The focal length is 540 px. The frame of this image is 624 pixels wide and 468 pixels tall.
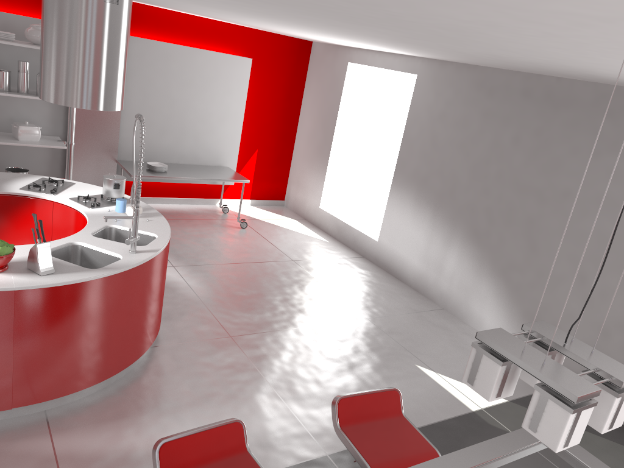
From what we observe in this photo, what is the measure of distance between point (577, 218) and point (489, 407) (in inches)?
71.9

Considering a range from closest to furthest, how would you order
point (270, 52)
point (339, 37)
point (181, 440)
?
point (181, 440)
point (339, 37)
point (270, 52)

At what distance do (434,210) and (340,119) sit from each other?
2.28 meters

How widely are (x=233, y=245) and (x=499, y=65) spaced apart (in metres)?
3.64

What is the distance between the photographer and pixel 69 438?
3157 mm

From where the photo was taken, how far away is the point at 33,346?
311cm

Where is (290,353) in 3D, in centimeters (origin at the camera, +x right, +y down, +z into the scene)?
(-18, 100, 453)

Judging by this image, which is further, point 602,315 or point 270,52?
point 270,52

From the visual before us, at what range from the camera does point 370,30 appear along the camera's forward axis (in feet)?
12.5

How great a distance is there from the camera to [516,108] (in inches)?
206

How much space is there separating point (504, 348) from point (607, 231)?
12.2 feet

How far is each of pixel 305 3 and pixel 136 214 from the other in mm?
1727

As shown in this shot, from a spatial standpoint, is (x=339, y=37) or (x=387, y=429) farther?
(x=339, y=37)

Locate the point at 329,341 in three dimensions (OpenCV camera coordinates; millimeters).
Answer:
(156, 963, 4841)

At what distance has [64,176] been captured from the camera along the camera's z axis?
667cm

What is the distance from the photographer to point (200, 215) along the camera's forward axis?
24.9 ft

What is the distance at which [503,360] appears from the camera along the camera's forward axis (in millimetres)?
1387

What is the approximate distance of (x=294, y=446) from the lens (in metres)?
3.45

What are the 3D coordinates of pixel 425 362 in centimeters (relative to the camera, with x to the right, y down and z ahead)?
(100, 114, 480)

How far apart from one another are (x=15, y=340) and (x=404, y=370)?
9.76 feet

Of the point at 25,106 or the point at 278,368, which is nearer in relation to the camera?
the point at 278,368

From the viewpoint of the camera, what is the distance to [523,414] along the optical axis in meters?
4.30

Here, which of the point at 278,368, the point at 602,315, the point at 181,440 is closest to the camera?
the point at 181,440
